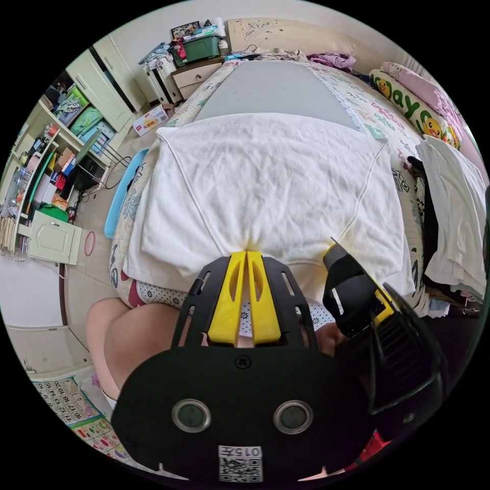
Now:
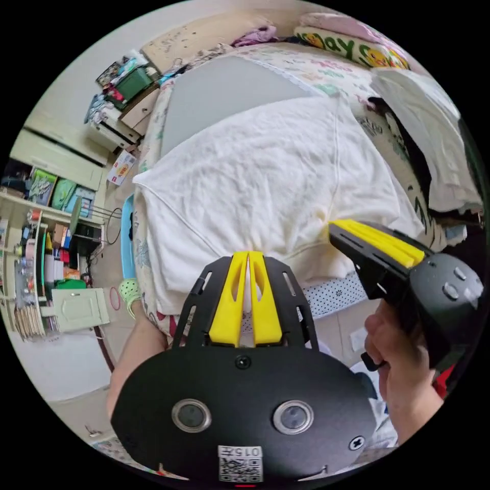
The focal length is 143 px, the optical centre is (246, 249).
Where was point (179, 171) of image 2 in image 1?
[207, 139]
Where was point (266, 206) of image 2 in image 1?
[279, 207]
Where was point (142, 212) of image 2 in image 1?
[150, 165]
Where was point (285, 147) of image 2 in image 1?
[319, 161]
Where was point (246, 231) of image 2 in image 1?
[249, 221]
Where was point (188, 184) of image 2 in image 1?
[209, 154]
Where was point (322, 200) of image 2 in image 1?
[335, 225]
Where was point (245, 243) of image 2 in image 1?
[243, 233]
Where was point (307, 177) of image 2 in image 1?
[329, 198]
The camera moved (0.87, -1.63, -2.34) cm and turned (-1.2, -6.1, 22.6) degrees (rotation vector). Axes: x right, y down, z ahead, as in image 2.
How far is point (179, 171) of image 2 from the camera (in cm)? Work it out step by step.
In image 1: (207, 139)
Lens distortion: too large to triangulate
Depth by eye ~ 26.6 cm
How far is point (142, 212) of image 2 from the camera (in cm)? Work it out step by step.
In image 1: (150, 165)
Lens distortion: too large to triangulate
Depth by eye ~ 33.9 cm
